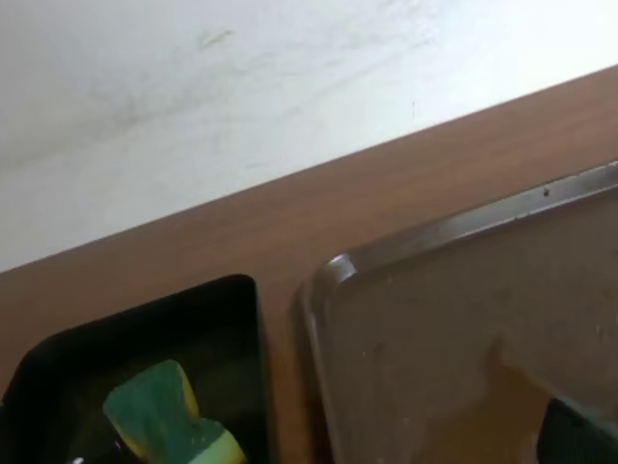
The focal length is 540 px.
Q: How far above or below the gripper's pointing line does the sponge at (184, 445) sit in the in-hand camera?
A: down 6.1 inches
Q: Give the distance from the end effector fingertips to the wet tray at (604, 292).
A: 11.6 inches
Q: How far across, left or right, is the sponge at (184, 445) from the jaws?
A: left 2.1 inches
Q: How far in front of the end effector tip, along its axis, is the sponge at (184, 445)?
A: 5.5 inches
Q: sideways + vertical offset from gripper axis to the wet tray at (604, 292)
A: right 7.6 inches, down 3.7 inches
